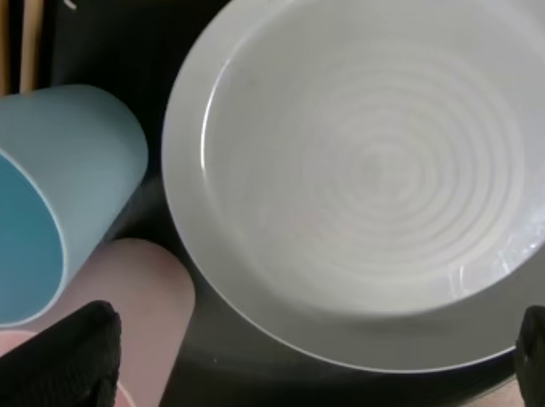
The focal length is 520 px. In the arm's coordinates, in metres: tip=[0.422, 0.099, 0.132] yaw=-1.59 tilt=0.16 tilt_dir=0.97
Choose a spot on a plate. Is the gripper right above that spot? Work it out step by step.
Plate: pixel (403, 155)
Where the gripper would land: (360, 120)
Offset right in the picture ≈ 0.019 m
Offset up in the picture ≈ -0.015 m
Picture right, in the arm's axes = (cos(yaw), sin(yaw)) = (cos(-1.59), sin(-1.59)) = (-0.019, -1.000)
Picture up, in the arm's axes = (-sin(yaw), cos(yaw)) = (1.000, -0.019)
Move = offset right × picture right + offset up × picture up = 0.019 × (-0.019, -1.000) + (-0.015) × (1.000, -0.019) = (-0.015, -0.019) m
Target = tip + move = (0.422, 0.099) + (-0.015, -0.019) = (0.407, 0.080) m
Length of the move = √((-0.015)² + (-0.019)²) = 0.024 m
Lined up (within 0.02 m)? 0.024 ≥ 0.02, so no
